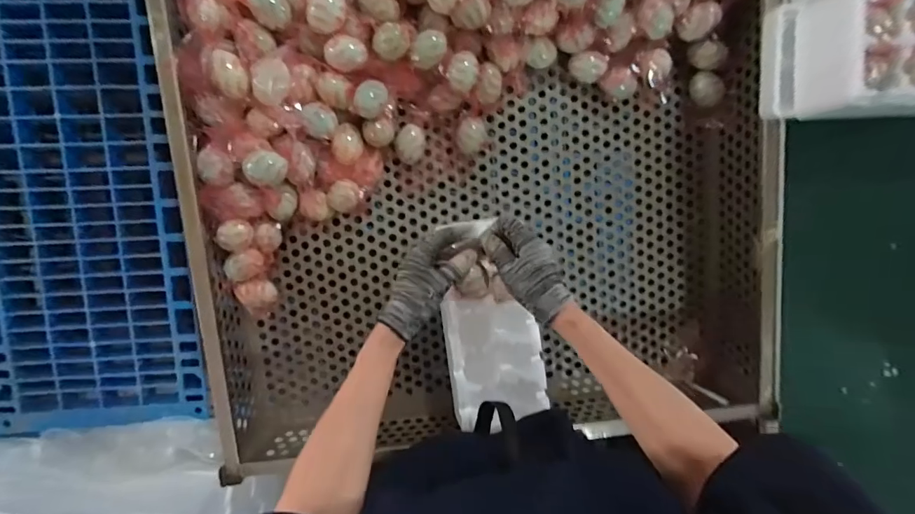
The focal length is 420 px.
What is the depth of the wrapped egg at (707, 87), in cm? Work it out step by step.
Endpoints: (688, 89), (725, 89)
Real size ~ 6.0 cm
Size in pixels = 725 - 688 = 37 px
Distance from the camera = focal length * real size / size in pixels = 420 * 6.0 / 37 = 68.1 cm
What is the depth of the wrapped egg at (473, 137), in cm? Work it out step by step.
Endpoints: (471, 116), (471, 154)
Real size ~ 6.0 cm
Size in pixels = 154 - 116 = 38 px
Distance from the camera = focal length * real size / size in pixels = 420 * 6.0 / 38 = 66.3 cm
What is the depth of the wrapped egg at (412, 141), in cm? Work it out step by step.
Endpoints: (410, 123), (410, 165)
Real size ~ 6.5 cm
Size in pixels = 165 - 123 = 42 px
Distance from the camera = focal length * real size / size in pixels = 420 * 6.5 / 42 = 65.0 cm
